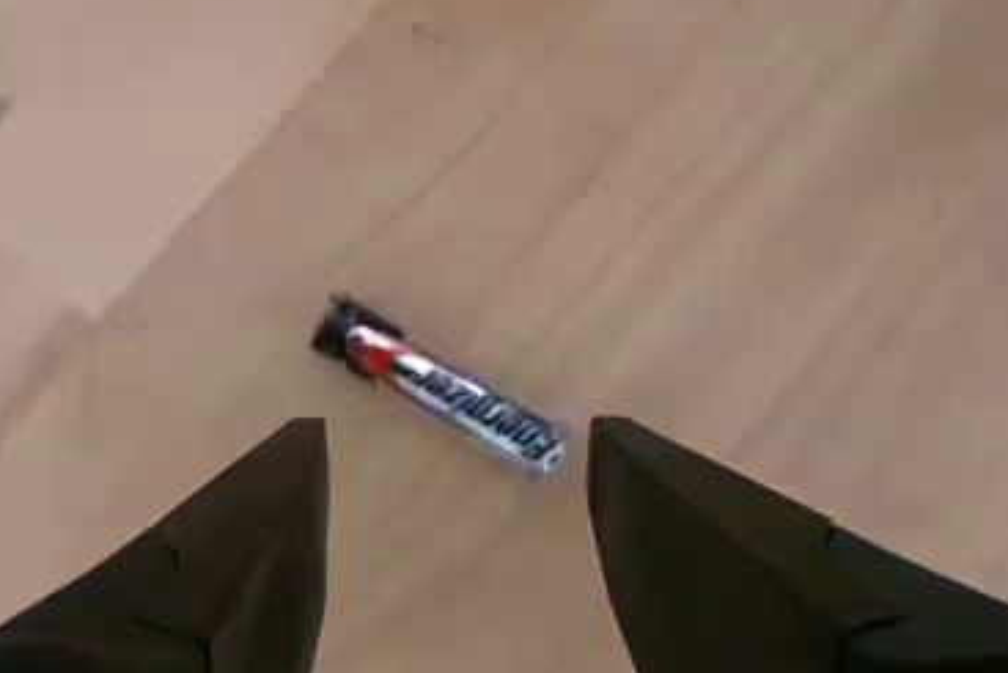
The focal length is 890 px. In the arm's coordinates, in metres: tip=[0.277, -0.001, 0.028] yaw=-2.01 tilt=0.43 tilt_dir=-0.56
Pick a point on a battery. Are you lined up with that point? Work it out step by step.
Battery: at (358, 339)
Going straight down, the gripper lands at: (426, 440)
Gap right in the picture ≈ -0.011 m
Gap up in the picture ≈ 0.016 m
Picture right, in the arm's axes = (cos(yaw), sin(yaw)) = (cos(-2.01), sin(-2.01)) = (-0.425, -0.905)
Picture up, in the arm's axes = (-sin(yaw), cos(yaw)) = (0.905, -0.425)
Move = gap right × picture right + gap up × picture up = -0.011 × (-0.425, -0.905) + 0.016 × (0.905, -0.425) = (0.019, 0.003) m
Target = tip + move = (0.277, -0.001) + (0.019, 0.003) = (0.296, 0.002) m
Length of the move = √(0.019² + 0.003²) = 0.019 m
Lined up (within 0.02 m)? 0.019 < 0.02, so yes
